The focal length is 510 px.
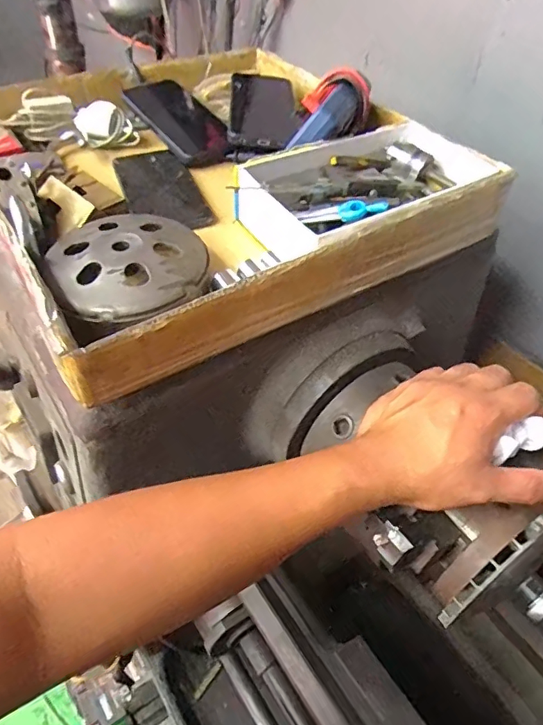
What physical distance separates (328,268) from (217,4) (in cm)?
96.8

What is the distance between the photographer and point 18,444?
1399mm

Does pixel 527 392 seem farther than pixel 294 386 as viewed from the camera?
No

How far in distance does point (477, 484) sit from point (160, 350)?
9.30 inches

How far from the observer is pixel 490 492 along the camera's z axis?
13.91 inches

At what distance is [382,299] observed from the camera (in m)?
0.50

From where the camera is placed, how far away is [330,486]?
343mm

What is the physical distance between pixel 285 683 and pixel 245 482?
1.221 ft

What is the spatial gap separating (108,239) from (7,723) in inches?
51.75

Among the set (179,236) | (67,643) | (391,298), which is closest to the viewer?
(67,643)

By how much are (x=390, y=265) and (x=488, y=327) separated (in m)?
0.51

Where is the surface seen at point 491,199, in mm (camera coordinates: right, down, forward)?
(198, -146, 461)

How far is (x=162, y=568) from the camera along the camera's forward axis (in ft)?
0.95

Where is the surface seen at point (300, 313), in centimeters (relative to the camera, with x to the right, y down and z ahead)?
(2.4, -4.0, 42.0)

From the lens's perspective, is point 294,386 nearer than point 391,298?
Yes

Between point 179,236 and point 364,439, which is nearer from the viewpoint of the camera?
point 364,439

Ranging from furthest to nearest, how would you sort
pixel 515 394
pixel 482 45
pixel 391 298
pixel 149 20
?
pixel 149 20 > pixel 482 45 > pixel 391 298 > pixel 515 394

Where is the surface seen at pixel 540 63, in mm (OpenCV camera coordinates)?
(355, -393, 675)

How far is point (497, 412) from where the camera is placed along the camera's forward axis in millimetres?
361

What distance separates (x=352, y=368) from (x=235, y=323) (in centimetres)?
12.8

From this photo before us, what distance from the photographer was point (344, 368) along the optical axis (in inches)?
17.77

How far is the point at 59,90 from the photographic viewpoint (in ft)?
2.01

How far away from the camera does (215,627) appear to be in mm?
586
